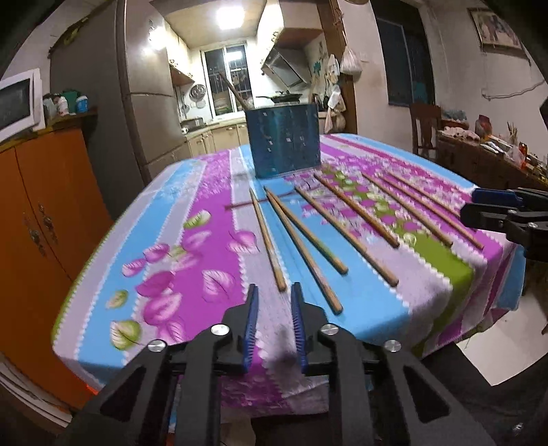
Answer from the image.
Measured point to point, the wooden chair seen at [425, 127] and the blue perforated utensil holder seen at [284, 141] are 1.998 m apart.
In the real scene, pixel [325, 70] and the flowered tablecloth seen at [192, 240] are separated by 2.107 m, point to point.
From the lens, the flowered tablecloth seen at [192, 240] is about 0.257 m away.
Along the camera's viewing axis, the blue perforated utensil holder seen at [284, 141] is 0.370 m out.
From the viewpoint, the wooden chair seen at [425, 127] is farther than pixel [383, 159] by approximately 0.997 m.
